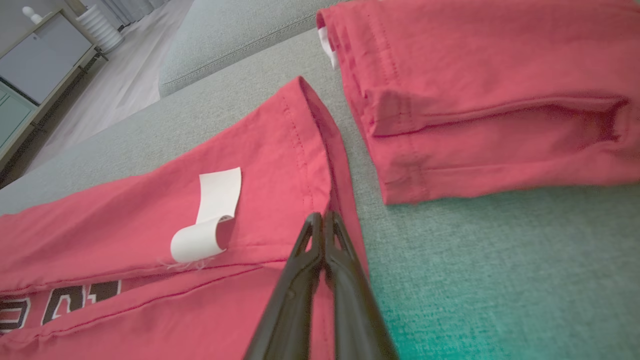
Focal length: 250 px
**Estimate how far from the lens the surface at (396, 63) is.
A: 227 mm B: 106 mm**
B

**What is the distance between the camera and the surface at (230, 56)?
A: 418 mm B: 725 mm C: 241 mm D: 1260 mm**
A

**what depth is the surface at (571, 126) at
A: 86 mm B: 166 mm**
A

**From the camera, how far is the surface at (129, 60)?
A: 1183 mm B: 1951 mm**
B

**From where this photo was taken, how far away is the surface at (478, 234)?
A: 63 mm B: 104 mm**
B

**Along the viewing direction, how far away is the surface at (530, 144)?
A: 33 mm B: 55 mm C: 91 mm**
C

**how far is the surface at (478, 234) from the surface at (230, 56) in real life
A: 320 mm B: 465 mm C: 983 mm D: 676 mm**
B

